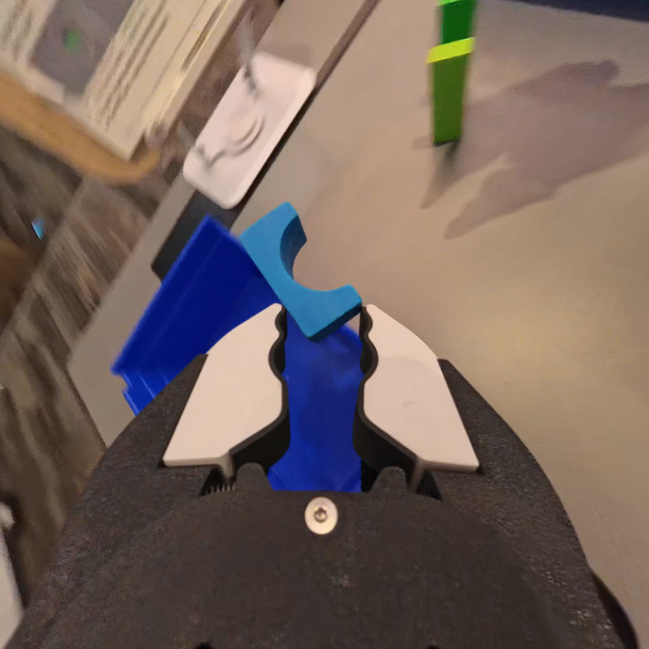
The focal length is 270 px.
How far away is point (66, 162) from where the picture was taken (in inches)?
90.63

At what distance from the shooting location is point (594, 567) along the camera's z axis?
20.9 centimetres

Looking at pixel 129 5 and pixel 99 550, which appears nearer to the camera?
pixel 99 550

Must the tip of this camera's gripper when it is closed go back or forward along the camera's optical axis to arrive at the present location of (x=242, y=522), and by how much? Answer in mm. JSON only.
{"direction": "back", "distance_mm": 96}

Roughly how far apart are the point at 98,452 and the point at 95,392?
1.589 metres

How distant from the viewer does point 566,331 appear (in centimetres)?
23.7

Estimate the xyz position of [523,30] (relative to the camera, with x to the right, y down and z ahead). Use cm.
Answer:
(21.1, -31.1, 28.9)

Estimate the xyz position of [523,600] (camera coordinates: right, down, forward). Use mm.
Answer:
(30, 41, 41)

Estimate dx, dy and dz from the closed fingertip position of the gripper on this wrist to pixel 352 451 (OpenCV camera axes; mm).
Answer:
(31, 145, 149)

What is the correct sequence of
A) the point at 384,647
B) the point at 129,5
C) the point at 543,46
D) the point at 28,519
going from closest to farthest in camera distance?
the point at 384,647, the point at 129,5, the point at 543,46, the point at 28,519

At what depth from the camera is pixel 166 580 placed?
41mm

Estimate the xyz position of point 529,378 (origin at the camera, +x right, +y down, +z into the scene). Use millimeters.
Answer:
(183, 48, 242)

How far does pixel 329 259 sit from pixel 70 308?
7.987 ft

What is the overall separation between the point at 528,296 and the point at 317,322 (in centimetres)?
23.5

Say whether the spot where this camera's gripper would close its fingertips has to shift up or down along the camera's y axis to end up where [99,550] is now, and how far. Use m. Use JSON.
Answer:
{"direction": "down", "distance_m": 0.047}

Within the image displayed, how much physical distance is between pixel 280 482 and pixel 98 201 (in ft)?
8.378

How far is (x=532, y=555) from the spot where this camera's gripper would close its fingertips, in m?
0.114

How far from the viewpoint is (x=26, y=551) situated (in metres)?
1.783

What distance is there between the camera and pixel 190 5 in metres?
0.257

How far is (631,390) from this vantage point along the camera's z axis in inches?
8.48

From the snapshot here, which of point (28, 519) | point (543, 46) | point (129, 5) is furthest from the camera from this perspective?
point (28, 519)

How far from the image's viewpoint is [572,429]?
0.741ft

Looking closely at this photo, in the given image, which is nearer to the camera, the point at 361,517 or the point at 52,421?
the point at 361,517

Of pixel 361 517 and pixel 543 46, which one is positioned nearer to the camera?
pixel 361 517

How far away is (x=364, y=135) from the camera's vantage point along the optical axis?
0.346 metres

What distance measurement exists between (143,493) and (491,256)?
31.1 cm

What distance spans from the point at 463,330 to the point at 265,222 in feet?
0.735
